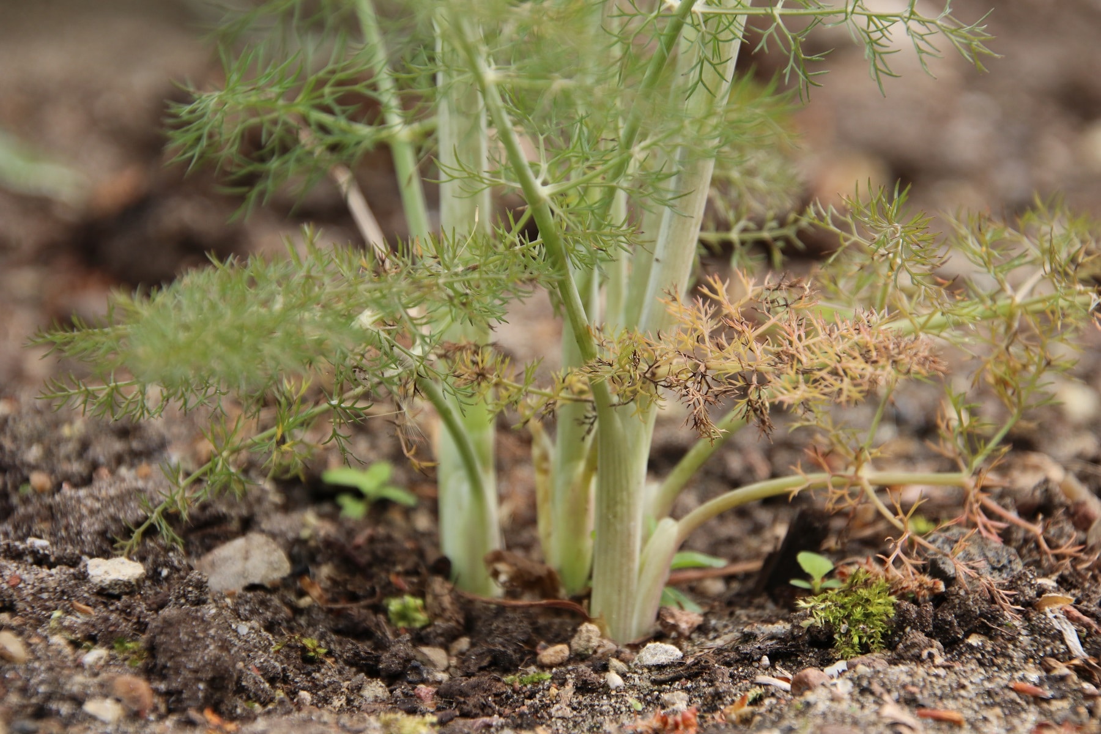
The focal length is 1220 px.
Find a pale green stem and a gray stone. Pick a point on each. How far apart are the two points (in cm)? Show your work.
Pale green stem: at (471, 418), depth ≈ 40.0 cm
Gray stone: at (244, 564), depth ≈ 38.4 cm
Difference in the image plane ≈ 8.3 cm
Depth difference = 40.0 - 38.4 = 1.6 cm
Total distance = √(difference in the image plane² + depth difference²) = √(8.3² + 1.6²) = 8.5 cm
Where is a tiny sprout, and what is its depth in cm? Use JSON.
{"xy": [368, 487], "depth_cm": 43.6}
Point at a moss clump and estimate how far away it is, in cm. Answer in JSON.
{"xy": [853, 613], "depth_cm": 34.2}
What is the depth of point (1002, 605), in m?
0.341
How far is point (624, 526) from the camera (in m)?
0.364
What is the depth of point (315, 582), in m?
0.396
